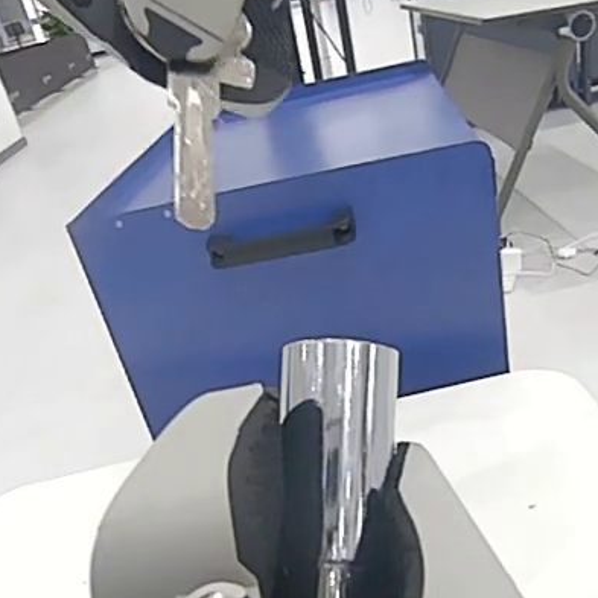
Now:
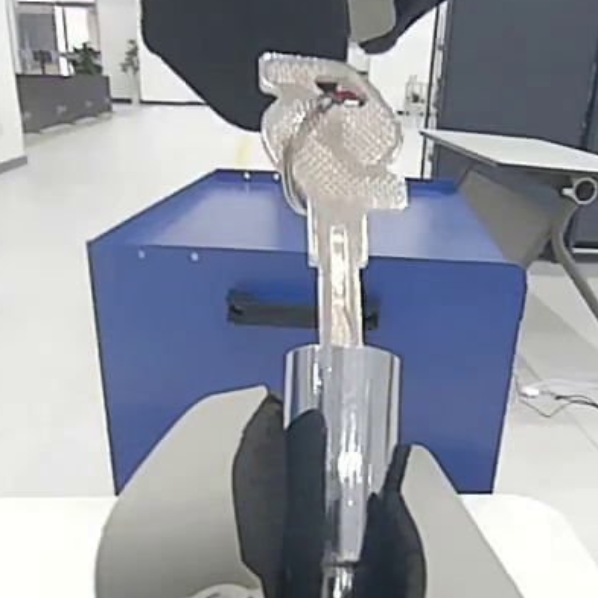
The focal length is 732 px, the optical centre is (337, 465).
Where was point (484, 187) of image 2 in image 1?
[478, 48]
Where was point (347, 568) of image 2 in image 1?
moved
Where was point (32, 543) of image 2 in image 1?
[87, 514]
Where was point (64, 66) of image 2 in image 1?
[39, 32]
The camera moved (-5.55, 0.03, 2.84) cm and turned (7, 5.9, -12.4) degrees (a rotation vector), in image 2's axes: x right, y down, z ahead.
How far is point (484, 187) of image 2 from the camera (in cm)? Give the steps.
Match in image 1: (478, 48)
Lens distortion: too large to triangulate
Depth ≈ 296.2 cm
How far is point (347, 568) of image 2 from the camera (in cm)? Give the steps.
Match in image 1: it moved, so can't triangulate
Depth ≈ 10.9 cm
